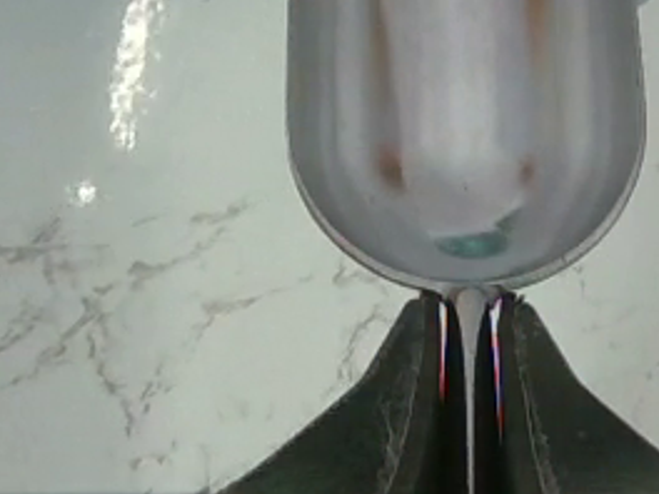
- How far does the spot at pixel <21, 238> sit from the spot at pixel <325, 190>? (Unit: centimeters) Just the number.
= 19.5
- Report the point-to-point distance between the spot at pixel <116, 487> and the spot at pixel <31, 163>. (Unit: centimeters) Just the number.
= 12.7
- Which is more close to camera, the spot at pixel <343, 48> or the spot at pixel <116, 487>?
= spot at pixel <343, 48>
- please estimate depth for the spot at pixel <31, 163>
(Unit: centimeters) Just the number.
= 28.3
